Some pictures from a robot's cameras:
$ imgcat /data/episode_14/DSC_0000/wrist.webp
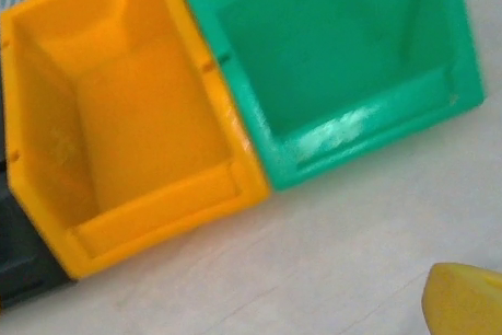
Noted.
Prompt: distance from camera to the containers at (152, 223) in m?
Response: 0.23 meters

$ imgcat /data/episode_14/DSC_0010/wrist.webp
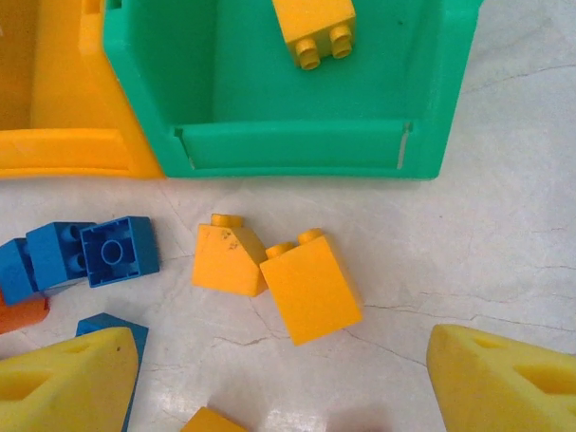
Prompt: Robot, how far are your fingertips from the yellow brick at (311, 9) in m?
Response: 0.14 meters

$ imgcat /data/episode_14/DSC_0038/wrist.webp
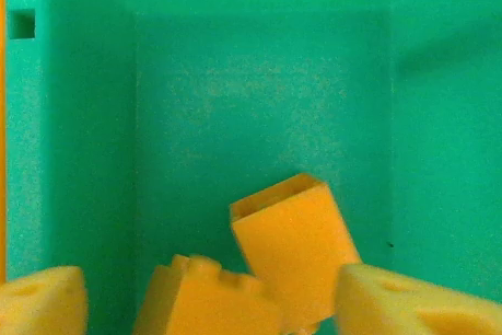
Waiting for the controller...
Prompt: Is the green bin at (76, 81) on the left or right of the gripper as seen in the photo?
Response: left

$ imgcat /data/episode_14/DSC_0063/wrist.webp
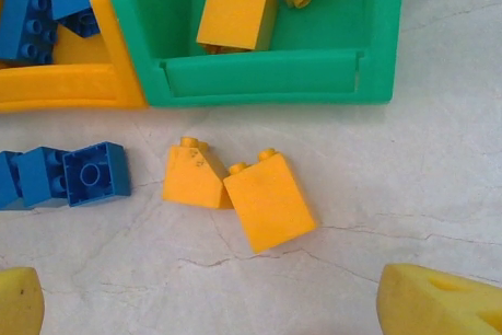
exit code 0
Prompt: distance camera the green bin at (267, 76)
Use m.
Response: 0.20 meters

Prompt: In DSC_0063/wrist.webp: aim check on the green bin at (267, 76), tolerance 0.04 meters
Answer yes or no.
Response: yes

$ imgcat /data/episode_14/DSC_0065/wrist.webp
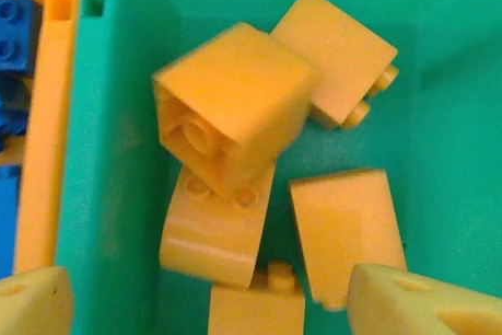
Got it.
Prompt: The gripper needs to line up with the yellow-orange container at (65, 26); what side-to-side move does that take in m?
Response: left 0.04 meters

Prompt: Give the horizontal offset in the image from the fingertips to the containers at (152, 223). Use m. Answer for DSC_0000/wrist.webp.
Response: left 0.03 meters

